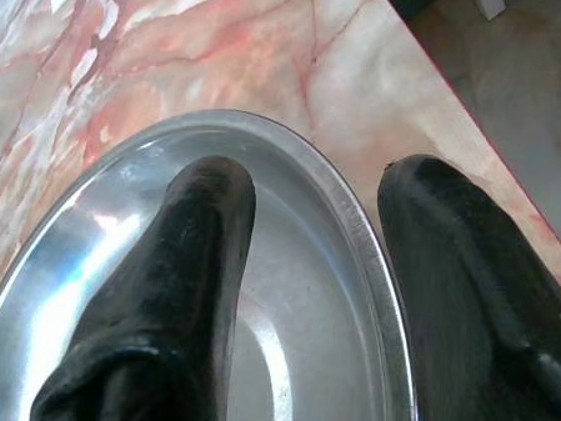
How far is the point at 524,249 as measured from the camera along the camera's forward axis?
0.215ft

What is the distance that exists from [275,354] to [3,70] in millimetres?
454

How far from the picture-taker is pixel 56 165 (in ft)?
1.021

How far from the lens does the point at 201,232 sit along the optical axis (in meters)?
0.070

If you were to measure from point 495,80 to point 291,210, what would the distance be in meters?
0.963

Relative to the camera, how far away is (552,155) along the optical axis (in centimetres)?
86.8

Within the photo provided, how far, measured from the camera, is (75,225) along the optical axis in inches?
8.48

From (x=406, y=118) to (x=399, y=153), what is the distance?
1.3cm

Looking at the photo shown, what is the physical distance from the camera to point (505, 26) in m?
1.031

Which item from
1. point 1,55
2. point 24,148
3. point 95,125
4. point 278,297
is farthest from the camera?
point 1,55

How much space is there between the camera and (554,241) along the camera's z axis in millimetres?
124

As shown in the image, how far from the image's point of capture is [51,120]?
352 mm

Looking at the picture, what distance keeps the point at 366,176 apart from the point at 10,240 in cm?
24.2

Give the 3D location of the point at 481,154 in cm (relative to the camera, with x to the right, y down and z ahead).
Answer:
(5.5, -1.5, 13.7)

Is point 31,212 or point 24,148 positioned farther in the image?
point 24,148

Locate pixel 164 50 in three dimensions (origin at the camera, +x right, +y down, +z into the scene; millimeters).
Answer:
(-64, -88, 287)

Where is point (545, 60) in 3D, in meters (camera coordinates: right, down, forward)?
(0.501, -0.284, 0.947)

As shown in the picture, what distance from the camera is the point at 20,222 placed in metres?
0.309

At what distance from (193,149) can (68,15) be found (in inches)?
12.16

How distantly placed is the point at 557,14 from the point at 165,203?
1.112 meters

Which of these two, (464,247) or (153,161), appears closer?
(464,247)

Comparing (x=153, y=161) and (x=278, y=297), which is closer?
(x=278, y=297)

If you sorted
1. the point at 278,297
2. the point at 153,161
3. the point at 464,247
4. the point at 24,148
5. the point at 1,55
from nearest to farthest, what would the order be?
the point at 464,247 → the point at 278,297 → the point at 153,161 → the point at 24,148 → the point at 1,55
